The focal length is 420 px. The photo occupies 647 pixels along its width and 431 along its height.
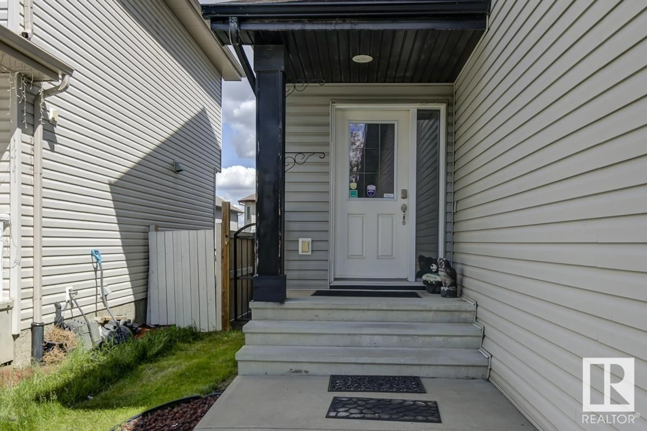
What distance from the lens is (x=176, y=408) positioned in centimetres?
290

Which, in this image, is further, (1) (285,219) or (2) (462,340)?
(1) (285,219)

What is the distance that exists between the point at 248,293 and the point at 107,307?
6.09 ft

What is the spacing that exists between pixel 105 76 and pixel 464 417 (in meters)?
5.62

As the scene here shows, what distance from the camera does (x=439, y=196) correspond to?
14.9 ft

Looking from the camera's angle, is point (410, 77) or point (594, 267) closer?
point (594, 267)

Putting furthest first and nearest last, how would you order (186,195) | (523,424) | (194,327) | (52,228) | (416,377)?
(186,195), (194,327), (52,228), (416,377), (523,424)

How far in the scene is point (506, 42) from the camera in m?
2.97

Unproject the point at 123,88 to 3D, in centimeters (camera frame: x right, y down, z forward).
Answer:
(-283, -180, 592)

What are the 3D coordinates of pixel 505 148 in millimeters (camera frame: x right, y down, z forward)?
(1294, -479, 2967)

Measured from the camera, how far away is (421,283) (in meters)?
4.52

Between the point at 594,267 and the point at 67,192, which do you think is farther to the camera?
the point at 67,192

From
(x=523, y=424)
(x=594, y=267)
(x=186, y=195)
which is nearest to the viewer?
(x=594, y=267)

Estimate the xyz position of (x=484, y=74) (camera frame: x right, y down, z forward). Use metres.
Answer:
(1.34, -1.18, 3.49)

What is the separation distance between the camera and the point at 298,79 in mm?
4617

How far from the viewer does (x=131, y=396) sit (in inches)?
124

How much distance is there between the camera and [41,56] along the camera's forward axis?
3732 millimetres

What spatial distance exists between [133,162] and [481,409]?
18.2ft

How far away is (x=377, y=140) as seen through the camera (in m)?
4.70

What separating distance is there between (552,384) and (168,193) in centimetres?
660

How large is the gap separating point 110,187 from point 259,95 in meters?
2.98

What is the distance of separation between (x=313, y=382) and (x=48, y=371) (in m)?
2.40

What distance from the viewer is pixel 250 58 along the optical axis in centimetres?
508
